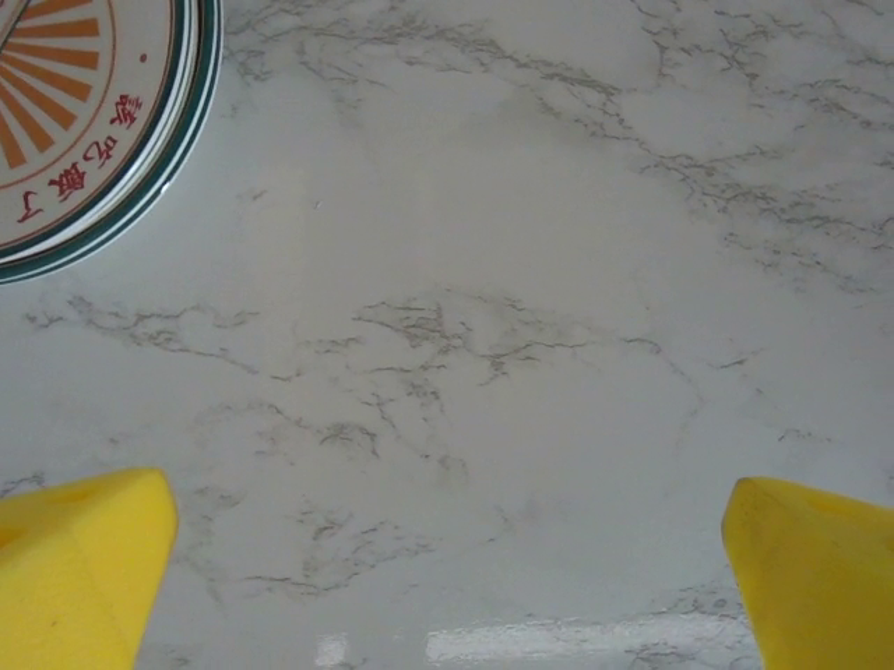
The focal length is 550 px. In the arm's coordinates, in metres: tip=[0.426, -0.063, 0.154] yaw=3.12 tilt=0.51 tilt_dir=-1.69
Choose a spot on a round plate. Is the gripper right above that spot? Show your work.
Round plate: at (88, 66)
Where the gripper would land: (433, 400)
Offset right in the image ~ -0.128 m
Offset up in the image ~ 0.125 m
Image right, in the arm's axes = (cos(yaw), sin(yaw)) = (cos(3.12), sin(3.12)) = (-1.000, 0.022)
Image up, in the arm's axes = (-sin(yaw), cos(yaw)) = (-0.022, -1.000)
Move = offset right * image right + offset up * image up = -0.128 * (-1.000, 0.022) + 0.125 * (-0.022, -1.000) = (0.125, -0.128) m
Goal = tip + move = (0.426, -0.063) + (0.125, -0.128) = (0.551, -0.191) m
Distance to move = sqrt(0.125**2 + (-0.128)**2) = 0.179 m
Lined up (within 0.02 m)? 0.179 >= 0.02, so no
